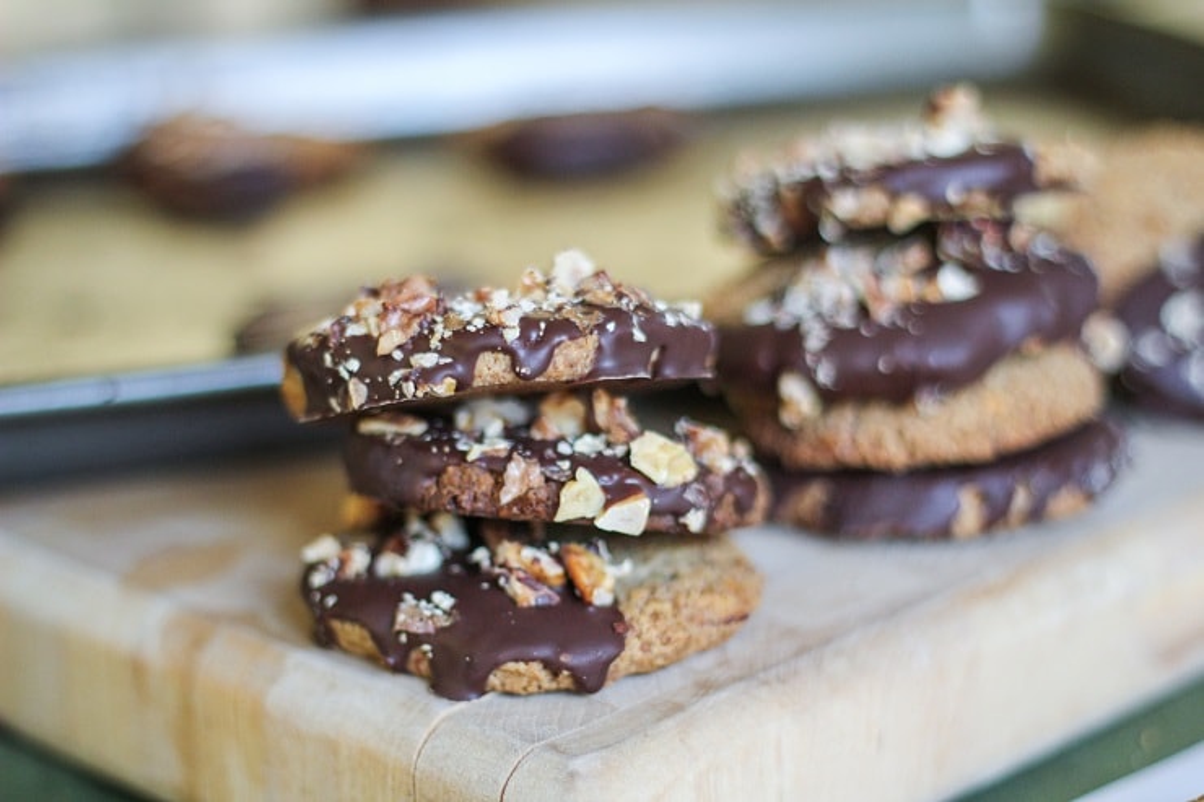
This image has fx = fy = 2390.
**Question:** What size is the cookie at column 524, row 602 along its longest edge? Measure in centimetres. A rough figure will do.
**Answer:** I'd guess 6 cm.

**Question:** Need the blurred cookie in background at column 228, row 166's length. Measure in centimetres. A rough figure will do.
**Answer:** Roughly 6 cm at its longest.

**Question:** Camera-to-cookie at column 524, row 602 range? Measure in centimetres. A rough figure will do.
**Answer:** Close to 34 cm.

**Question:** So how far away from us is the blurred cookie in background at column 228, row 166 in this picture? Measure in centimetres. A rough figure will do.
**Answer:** I'd estimate 58 cm.

